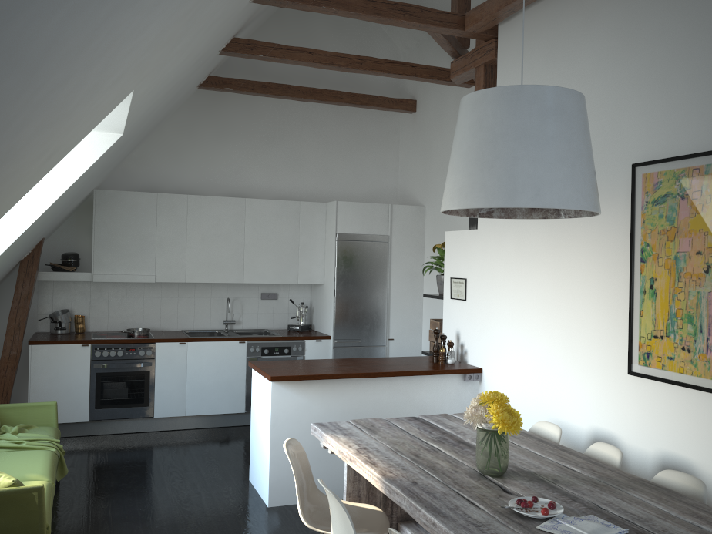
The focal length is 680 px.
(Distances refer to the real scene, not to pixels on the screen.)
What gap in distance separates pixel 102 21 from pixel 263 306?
597 centimetres

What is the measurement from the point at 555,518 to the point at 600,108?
8.44 ft

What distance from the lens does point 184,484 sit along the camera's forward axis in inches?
205

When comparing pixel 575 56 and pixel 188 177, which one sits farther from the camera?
pixel 188 177

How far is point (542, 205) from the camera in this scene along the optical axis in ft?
8.84

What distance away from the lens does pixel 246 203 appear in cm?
726

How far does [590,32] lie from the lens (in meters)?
4.20

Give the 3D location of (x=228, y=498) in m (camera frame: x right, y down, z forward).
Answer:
(-0.91, 1.66, 4.93)

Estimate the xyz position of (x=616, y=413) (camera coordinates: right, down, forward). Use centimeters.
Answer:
(150, 84, 394)

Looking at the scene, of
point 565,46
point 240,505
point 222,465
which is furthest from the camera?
point 222,465

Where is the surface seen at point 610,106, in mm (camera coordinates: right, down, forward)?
(1509, -950, 4025)

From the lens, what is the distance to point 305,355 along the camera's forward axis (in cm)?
722

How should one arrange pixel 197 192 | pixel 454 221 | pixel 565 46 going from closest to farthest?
pixel 565 46 < pixel 454 221 < pixel 197 192

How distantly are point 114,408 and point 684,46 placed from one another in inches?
221

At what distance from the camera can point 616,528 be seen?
244cm

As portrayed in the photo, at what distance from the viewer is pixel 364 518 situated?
3.50 meters

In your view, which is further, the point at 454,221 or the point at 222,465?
the point at 454,221

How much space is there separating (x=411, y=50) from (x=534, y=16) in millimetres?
3532

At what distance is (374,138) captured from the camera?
27.1 feet

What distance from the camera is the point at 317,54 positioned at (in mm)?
6144

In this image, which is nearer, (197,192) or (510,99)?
(510,99)

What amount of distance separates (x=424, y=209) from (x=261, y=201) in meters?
1.82

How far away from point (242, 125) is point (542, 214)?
199 inches
